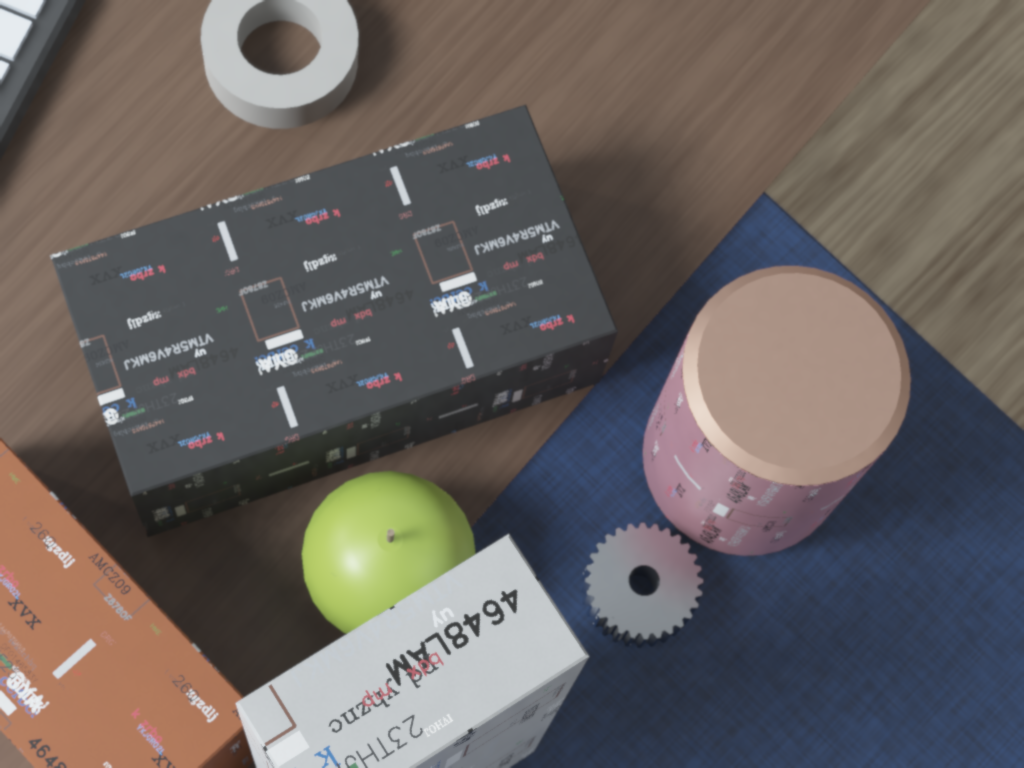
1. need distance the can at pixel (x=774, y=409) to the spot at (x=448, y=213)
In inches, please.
5.5 inches.
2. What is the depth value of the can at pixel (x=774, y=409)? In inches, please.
27.5 inches.
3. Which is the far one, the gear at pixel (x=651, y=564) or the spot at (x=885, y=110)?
The spot at (x=885, y=110).
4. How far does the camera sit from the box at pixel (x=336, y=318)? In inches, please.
29.4 inches.
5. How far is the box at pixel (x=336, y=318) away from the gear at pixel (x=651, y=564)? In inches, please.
5.6 inches.
